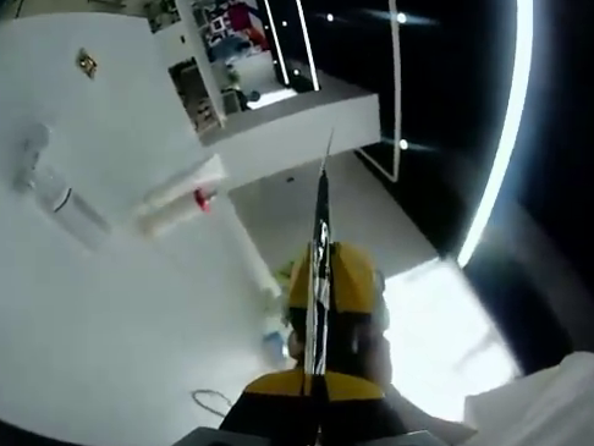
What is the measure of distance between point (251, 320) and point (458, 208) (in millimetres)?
2585

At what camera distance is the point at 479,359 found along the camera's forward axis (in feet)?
5.86

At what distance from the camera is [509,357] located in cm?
168.9

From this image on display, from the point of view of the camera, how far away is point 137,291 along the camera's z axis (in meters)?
0.33

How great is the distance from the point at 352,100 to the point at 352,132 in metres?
0.41

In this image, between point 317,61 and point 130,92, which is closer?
point 130,92

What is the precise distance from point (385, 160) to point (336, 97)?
1.23m

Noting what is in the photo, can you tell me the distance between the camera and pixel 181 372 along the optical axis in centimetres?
34.2

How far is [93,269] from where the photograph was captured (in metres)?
0.25

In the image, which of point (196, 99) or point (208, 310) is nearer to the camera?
point (208, 310)

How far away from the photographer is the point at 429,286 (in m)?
2.44

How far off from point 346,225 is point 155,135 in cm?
275.7

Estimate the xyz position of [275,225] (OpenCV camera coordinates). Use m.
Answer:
(-0.273, 0.031, 3.308)

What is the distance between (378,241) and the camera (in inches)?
115.55

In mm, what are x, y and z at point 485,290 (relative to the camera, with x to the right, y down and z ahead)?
(2101, 695, 2255)

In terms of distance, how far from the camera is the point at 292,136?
2.80m

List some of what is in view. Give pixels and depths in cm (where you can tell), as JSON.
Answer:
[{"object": "white table", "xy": [23, 325]}, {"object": "clear bottle", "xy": [50, 186]}, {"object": "red cap", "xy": [203, 198], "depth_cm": 44.0}]

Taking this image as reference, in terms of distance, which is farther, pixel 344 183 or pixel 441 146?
pixel 344 183
